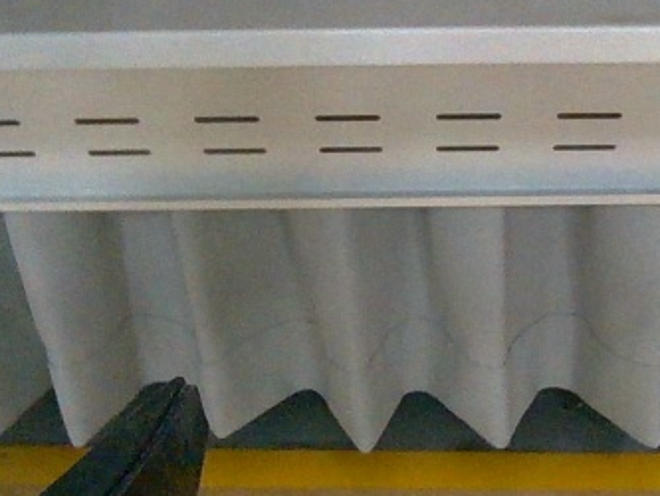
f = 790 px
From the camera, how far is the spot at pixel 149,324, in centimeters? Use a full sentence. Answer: The range from the camera to the spot at pixel 149,324 is 77.9 cm.
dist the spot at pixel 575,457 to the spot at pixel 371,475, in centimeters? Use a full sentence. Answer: A straight line from the spot at pixel 575,457 to the spot at pixel 371,475 would be 20.3 cm long.
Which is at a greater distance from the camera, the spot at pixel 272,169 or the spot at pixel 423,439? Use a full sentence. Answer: Seen from the camera, of the spot at pixel 272,169 and the spot at pixel 423,439 the further one is the spot at pixel 423,439.
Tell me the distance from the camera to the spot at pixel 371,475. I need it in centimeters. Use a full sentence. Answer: The camera is separated from the spot at pixel 371,475 by 78.9 cm.
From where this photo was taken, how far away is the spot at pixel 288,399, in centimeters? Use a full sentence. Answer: The distance between the camera and the spot at pixel 288,399 comes out to 81.3 cm.
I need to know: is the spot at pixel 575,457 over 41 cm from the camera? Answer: yes
